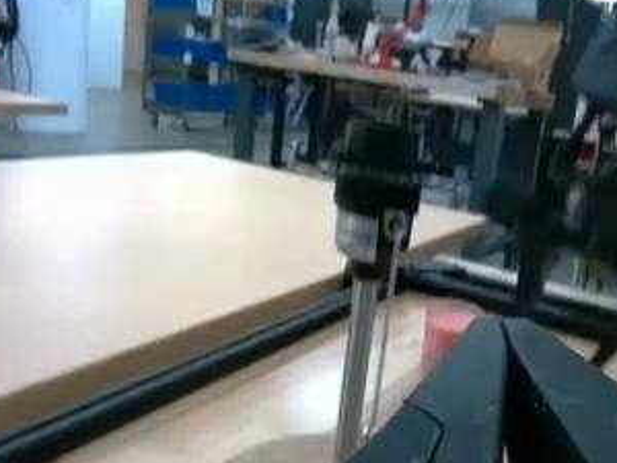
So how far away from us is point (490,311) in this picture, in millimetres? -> 713 millimetres
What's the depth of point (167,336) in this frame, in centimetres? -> 58.2 centimetres
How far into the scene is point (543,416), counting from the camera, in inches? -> 2.9 inches
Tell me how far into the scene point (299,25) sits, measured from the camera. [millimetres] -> 3318 millimetres
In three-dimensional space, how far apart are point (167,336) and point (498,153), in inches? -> 87.4 inches
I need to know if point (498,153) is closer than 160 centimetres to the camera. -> no
